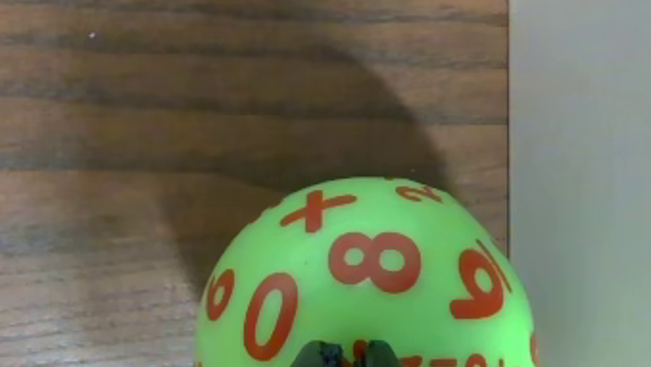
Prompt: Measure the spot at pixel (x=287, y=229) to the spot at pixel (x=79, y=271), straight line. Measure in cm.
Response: Around 7 centimeters, point to point.

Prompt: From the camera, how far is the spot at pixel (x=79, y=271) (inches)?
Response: It's roughly 6 inches from the lens.

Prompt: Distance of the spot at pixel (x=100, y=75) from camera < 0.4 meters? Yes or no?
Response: yes

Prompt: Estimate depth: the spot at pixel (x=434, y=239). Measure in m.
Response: It's 0.11 meters away.

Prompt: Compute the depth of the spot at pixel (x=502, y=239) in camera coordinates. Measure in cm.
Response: Close to 17 centimeters.

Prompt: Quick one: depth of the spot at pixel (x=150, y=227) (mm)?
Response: Somewhere near 153 millimeters.

